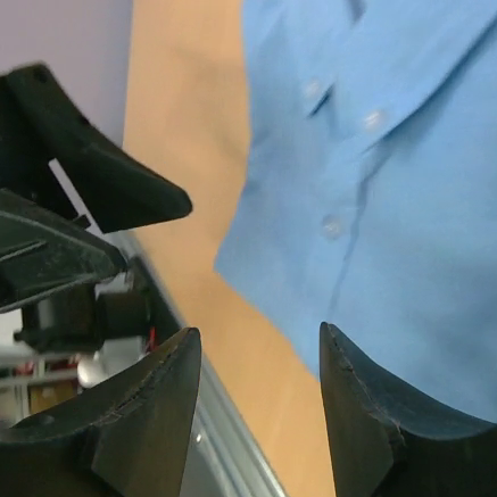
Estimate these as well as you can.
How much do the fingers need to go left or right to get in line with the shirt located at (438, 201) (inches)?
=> About 2.5 inches right, I think.
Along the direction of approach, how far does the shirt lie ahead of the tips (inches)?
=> Looks like 1.7 inches.
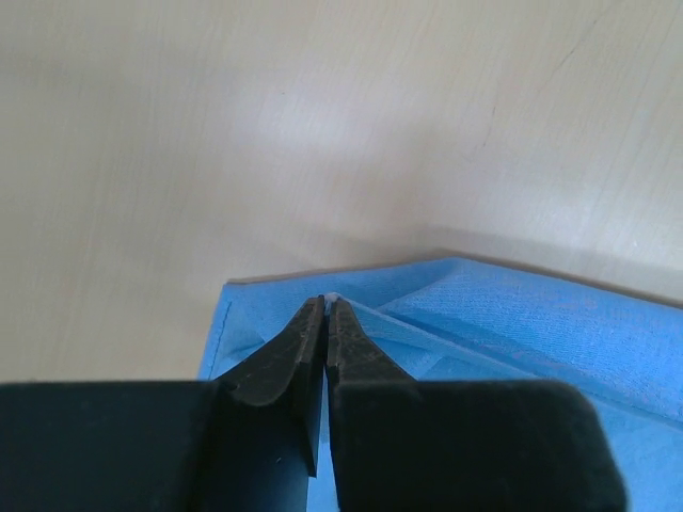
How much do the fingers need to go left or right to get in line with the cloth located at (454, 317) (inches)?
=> About 2.0 inches right, I think.
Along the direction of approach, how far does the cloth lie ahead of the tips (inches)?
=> Looks like 0.4 inches.
